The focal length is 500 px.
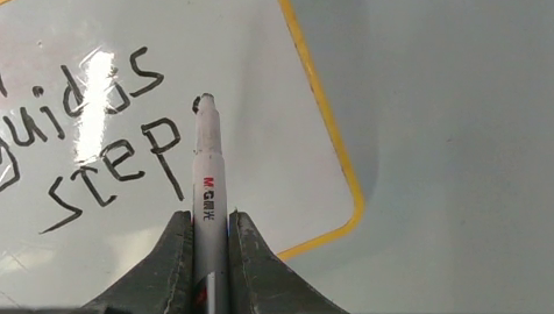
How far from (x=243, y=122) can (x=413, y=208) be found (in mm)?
133

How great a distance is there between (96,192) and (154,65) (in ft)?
0.273

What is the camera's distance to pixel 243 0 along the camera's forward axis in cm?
27.2

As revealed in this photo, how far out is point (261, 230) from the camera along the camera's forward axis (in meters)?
0.309

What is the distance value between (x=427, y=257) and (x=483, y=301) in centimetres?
3.9

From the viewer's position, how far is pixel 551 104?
1.202 ft

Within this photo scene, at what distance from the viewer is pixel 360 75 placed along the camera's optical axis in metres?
0.410

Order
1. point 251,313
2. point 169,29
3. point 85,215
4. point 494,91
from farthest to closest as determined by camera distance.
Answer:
point 494,91, point 85,215, point 169,29, point 251,313

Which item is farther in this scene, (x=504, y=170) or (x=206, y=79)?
(x=504, y=170)

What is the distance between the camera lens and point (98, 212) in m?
0.291

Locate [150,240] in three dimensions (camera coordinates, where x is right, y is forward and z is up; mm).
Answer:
(-78, 301, -51)

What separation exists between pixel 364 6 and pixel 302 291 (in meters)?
0.399

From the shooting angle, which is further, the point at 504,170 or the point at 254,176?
the point at 504,170

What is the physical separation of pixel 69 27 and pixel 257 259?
0.214 m

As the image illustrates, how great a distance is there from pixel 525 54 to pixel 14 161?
1.190 feet

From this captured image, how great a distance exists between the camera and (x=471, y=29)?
1.361 ft

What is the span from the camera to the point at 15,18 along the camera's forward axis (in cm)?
25.6

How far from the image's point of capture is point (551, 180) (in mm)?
338

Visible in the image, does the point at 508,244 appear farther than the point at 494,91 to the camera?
No

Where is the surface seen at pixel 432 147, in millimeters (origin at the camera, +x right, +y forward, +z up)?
(106, 364, 7)

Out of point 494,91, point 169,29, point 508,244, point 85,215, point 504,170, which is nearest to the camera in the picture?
point 169,29

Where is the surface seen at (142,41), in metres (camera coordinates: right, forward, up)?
(-0.075, 0.270, 0.064)

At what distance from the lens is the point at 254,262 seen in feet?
0.333
